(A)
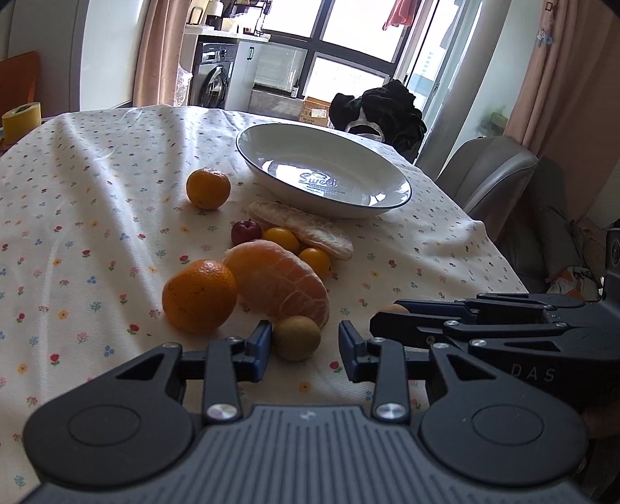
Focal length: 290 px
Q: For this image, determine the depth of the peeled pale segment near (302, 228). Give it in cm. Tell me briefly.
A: 21.7 centimetres, roughly.
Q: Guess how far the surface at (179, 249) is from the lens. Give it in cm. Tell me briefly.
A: About 19.5 centimetres from the camera.
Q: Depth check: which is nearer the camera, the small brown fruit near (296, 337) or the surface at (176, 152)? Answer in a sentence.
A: It looks like the small brown fruit near (296, 337) is nearer.
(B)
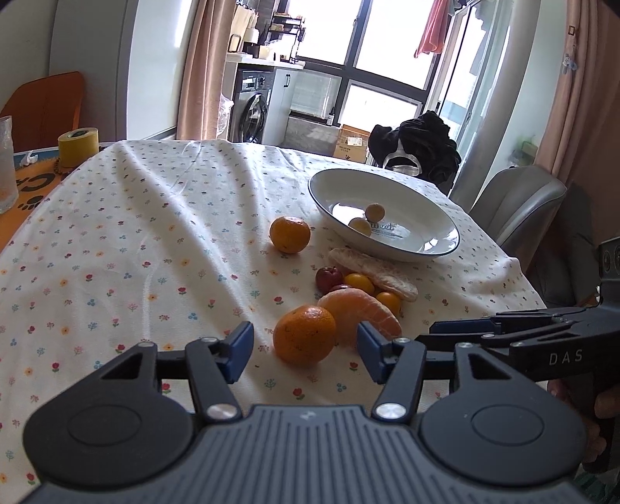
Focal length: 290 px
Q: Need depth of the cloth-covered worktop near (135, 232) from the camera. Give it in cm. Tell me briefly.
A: 25.4 centimetres.
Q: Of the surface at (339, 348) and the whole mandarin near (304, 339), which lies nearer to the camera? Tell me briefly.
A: The whole mandarin near (304, 339).
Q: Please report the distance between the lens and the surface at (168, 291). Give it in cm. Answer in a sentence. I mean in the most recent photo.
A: Its depth is about 21.1 centimetres.
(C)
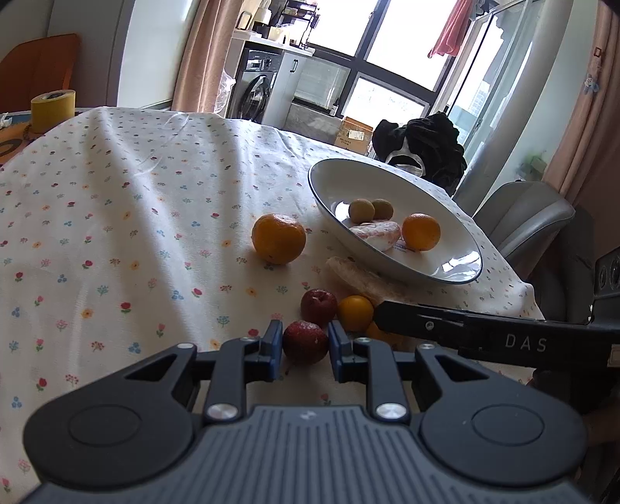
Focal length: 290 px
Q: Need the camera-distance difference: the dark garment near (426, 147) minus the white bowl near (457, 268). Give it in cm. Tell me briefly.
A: by 80.9 centimetres
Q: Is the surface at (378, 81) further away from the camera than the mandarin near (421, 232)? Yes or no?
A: Yes
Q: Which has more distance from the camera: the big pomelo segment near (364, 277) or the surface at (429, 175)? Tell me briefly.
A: The surface at (429, 175).
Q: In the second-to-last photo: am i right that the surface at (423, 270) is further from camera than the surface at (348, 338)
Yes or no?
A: Yes
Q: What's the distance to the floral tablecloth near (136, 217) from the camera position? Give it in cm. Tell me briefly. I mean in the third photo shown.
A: Close to 18.4 centimetres.
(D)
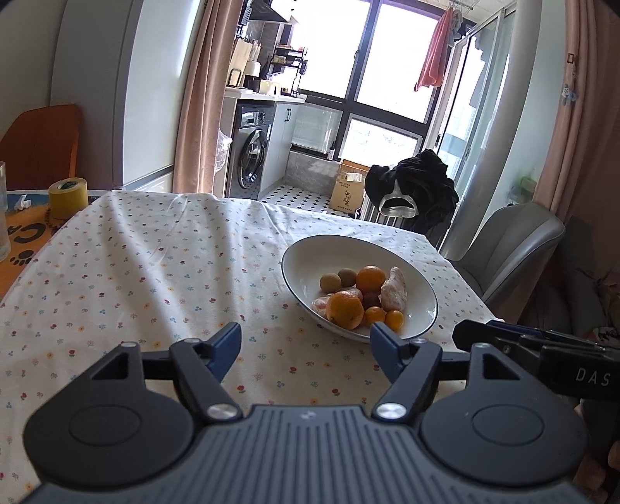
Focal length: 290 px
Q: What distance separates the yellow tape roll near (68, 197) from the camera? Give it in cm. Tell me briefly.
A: Around 34.9 centimetres.
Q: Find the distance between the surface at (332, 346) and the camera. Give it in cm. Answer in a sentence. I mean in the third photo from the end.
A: Its depth is about 18.5 centimetres.
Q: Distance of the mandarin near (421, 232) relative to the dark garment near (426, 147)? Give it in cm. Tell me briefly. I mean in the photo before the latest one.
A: roughly 99.5 centimetres
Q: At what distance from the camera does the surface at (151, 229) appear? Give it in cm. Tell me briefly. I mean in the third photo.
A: Approximately 18.0 centimetres.
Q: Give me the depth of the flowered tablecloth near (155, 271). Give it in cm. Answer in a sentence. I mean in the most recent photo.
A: The depth is 31.3 centimetres.
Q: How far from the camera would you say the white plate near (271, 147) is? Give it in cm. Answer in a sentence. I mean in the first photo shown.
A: The camera is 33.6 centimetres from the white plate near (271, 147).
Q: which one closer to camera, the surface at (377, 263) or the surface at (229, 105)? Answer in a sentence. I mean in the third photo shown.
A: The surface at (377, 263) is closer.
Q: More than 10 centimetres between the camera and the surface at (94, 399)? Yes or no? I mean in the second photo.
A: No
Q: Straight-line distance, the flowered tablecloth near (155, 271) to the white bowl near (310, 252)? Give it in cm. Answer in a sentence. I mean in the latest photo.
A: It comes to 20.3 centimetres.
